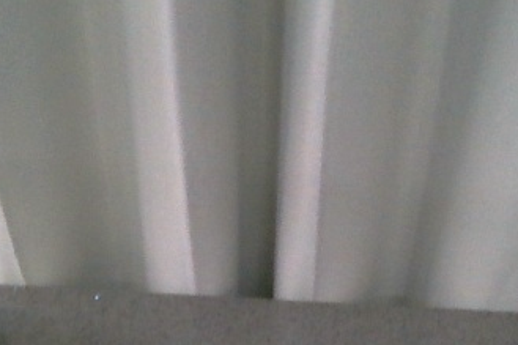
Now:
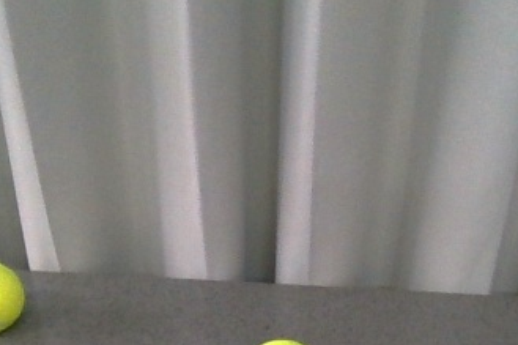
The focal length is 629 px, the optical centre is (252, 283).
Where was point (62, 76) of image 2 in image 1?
[18, 58]
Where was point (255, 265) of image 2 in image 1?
[251, 275]
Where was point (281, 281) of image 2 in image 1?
[281, 296]
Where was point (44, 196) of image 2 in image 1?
[2, 200]
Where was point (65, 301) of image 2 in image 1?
[29, 324]
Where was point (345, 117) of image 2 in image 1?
[360, 108]
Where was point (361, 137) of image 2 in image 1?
[378, 132]
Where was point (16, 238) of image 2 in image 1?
out of view
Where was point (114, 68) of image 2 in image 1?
[81, 48]
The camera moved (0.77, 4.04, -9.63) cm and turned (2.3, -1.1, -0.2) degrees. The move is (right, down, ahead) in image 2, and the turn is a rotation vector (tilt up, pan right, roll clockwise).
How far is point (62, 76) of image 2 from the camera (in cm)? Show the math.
Same point in image 1: (18, 58)
Lens distortion: small
Without the rotation = (18, 58) rotated by (-2.3, 1.1, 0.2) degrees = (35, 87)
Parallax in x = 35 - 62 = -27 px
Pixels from centre = 35 - 252 = -217 px
Depth = (focal length * move right - pixels from centre * move ahead) / parallax = (629 * 0.77 - (-217) * (-9.63)) / (-27) = (484.33 - 2089.71) / (-27) = -1605.38 / (-27) = 59.5 cm
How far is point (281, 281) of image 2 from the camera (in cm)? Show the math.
Same point in image 1: (281, 296)
Lens distortion: small
Without the rotation = (281, 296) rotated by (-2.3, 1.1, 0.2) degrees = (293, 321)
Parallax in y = 321 - 281 = 40 px
Pixels from centre = 321 - 283 = 38 px
Depth = (focal length * move down - pixels from centre * move ahead) / parallax = (629 * 4.04 - 38 * (-9.63)) / 40 = (2541.16 - (-365.94)) / 40 = 2907.1 / 40 = 72.7 cm
